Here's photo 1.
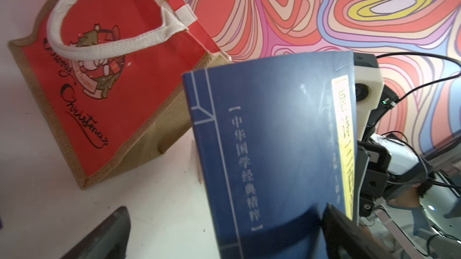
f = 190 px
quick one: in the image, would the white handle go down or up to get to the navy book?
Down

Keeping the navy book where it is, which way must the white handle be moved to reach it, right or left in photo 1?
Right

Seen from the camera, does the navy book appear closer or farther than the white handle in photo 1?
Closer

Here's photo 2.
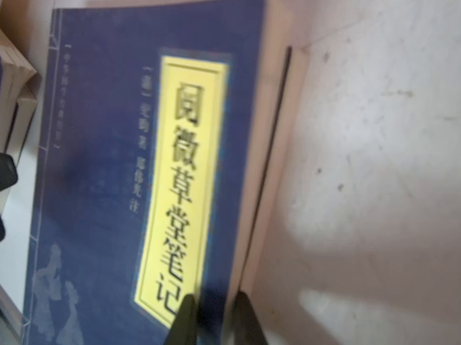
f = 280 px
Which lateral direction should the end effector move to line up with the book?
Left

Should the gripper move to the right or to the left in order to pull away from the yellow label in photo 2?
Right

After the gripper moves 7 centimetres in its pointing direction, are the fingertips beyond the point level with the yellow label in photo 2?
Yes

